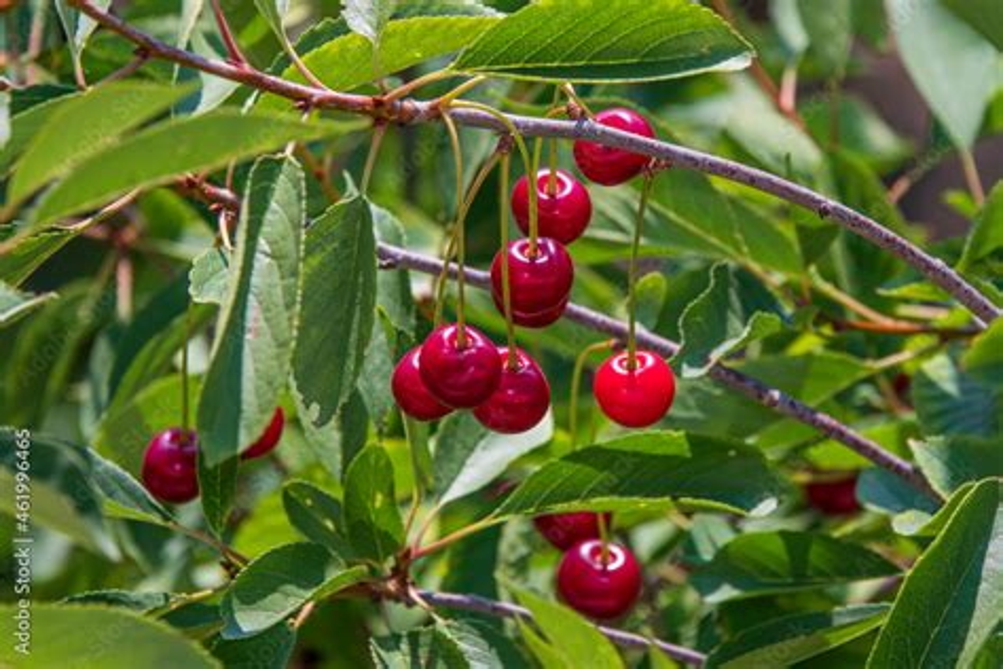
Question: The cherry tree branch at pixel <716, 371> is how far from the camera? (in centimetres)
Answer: 69.9 centimetres

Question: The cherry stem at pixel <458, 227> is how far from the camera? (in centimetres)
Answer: 60.9 centimetres

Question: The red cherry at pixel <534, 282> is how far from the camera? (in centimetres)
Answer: 63.9 centimetres

